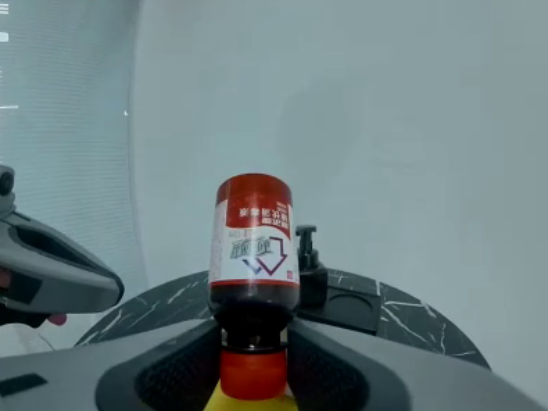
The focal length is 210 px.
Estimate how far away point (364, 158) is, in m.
0.621
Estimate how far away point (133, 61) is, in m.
0.901
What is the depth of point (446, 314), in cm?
52.4
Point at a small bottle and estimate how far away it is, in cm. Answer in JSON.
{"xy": [254, 271], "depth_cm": 9.8}
